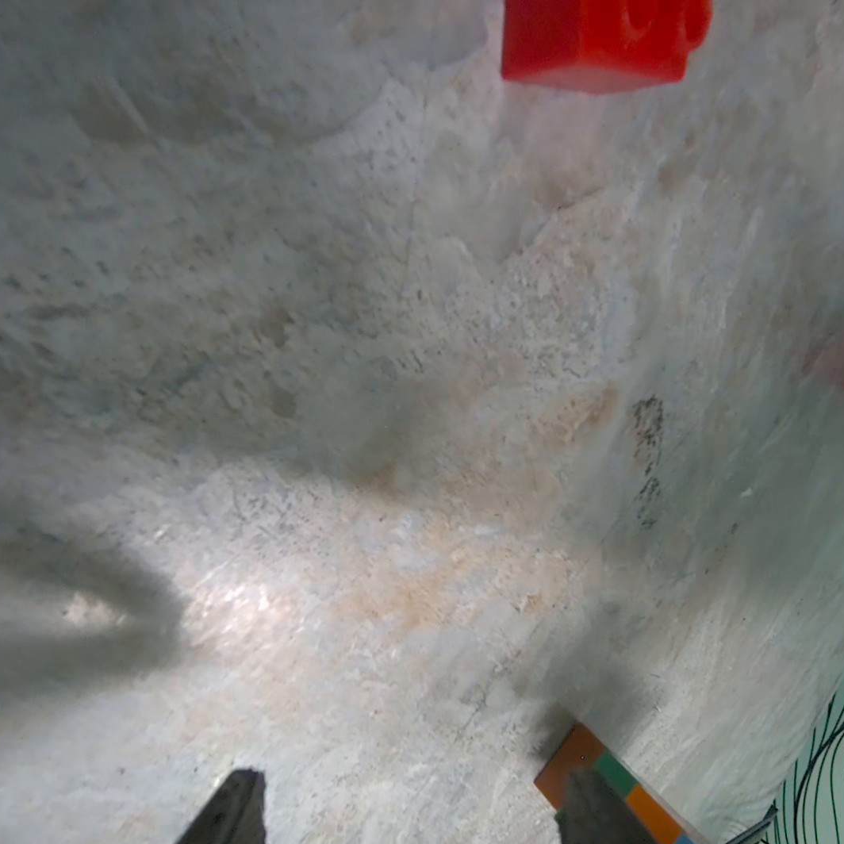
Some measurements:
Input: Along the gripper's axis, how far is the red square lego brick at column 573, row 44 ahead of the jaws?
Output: I'd say 4.9 cm.
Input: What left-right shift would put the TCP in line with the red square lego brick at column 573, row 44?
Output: 2.7 cm right, more or less.
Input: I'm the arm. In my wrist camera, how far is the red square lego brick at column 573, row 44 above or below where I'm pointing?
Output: 11.0 cm up.
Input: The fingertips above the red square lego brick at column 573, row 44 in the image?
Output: No.
